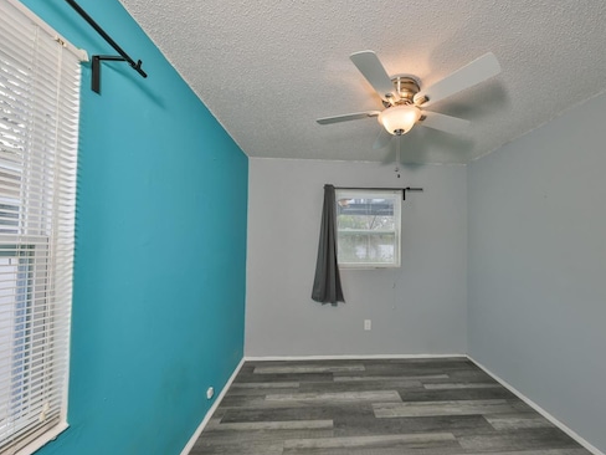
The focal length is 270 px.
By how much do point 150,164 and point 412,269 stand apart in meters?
2.71

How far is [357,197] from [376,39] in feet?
6.55

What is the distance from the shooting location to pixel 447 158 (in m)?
2.87

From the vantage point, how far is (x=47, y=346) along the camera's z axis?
910 mm

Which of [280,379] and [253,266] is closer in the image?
[280,379]

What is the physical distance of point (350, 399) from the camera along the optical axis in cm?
223

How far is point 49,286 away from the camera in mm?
917

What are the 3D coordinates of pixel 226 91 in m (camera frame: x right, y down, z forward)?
(-0.46, -0.87, 1.83)

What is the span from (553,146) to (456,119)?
1.03 m

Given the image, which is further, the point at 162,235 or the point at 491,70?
the point at 162,235

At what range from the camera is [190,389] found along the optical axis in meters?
1.84

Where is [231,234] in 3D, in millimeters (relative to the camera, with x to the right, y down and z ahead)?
(-631, 69, 2635)

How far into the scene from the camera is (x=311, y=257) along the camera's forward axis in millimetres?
3117

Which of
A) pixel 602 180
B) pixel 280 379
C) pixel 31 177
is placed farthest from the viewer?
pixel 280 379

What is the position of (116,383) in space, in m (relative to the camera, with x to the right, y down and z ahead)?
(-0.75, 0.64, 1.19)

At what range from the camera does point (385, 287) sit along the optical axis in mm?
3031

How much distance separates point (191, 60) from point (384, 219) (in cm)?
237

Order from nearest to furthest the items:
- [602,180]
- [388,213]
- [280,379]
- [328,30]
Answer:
[328,30], [602,180], [280,379], [388,213]

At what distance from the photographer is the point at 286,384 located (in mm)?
2516

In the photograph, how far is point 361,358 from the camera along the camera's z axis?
2979mm

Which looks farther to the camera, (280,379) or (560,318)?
(280,379)

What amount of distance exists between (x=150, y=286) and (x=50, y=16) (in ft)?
3.43

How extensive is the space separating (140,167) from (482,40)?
1.69 meters
